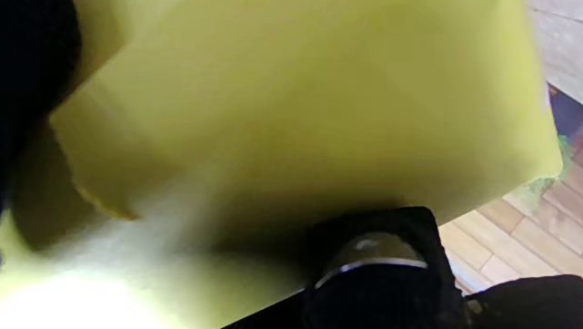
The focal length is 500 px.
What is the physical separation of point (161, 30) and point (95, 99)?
0.047ft

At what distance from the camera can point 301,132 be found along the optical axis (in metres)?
0.078

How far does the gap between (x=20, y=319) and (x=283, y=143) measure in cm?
6.2

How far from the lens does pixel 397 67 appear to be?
0.072 metres

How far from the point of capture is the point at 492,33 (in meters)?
0.072

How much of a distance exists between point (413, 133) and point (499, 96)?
0.016 meters

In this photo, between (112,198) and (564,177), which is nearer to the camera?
(112,198)

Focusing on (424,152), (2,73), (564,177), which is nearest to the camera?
(2,73)

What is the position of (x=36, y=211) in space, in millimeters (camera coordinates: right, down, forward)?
(-40, 8, 82)

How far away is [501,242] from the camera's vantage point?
543 millimetres

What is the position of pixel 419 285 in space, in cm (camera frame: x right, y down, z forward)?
(1.8, 1.7, 6.8)

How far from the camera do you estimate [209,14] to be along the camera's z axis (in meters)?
0.066

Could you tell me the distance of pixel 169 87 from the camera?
0.072 metres

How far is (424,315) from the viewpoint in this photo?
0.067 m

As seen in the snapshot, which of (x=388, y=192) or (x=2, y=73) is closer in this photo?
(x=2, y=73)

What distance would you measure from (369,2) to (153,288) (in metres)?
0.067

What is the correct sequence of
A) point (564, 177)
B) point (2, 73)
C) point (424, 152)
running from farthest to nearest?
point (564, 177) > point (424, 152) > point (2, 73)

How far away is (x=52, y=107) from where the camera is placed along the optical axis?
0.245 ft

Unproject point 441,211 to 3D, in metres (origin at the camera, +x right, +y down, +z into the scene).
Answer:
(0.031, 0.010, 0.099)

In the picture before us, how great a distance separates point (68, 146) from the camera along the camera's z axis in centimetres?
7.7

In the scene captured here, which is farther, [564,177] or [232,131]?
[564,177]

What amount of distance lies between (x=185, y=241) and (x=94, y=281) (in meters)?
0.019

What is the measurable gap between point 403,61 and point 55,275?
7.0 cm
